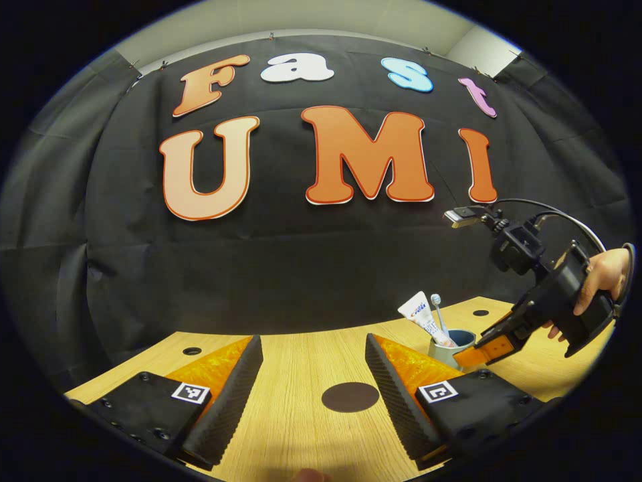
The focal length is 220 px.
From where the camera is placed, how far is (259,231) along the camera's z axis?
0.510 metres

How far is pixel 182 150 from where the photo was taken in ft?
1.482

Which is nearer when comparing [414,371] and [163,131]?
[414,371]

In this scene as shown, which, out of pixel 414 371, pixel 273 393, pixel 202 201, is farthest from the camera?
pixel 202 201

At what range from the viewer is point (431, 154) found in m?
0.526

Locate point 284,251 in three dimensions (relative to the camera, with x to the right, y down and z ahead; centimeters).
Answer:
(-9.1, 2.9, 52.6)

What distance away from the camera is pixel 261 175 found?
0.491 metres

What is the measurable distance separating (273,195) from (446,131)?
1.951 ft

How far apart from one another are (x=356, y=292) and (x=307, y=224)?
0.241 metres

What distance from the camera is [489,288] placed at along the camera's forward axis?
2.014 ft

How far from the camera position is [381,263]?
54.8 centimetres

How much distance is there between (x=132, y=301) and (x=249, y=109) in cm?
74.9

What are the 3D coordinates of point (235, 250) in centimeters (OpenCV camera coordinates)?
(-21.6, 2.7, 51.1)

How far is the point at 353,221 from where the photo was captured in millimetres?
525

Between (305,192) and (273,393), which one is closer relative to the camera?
(273,393)

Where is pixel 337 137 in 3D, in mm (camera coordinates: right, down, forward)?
(44, -299, 486)

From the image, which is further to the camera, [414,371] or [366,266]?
[366,266]

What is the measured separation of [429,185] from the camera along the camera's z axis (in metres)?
0.530

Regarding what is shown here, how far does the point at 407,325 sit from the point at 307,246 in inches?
15.41

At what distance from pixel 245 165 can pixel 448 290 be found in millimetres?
727

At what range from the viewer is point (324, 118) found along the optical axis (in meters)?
0.477

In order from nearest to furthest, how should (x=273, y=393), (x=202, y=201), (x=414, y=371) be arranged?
(x=414, y=371)
(x=273, y=393)
(x=202, y=201)

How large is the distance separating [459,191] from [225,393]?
0.720 meters
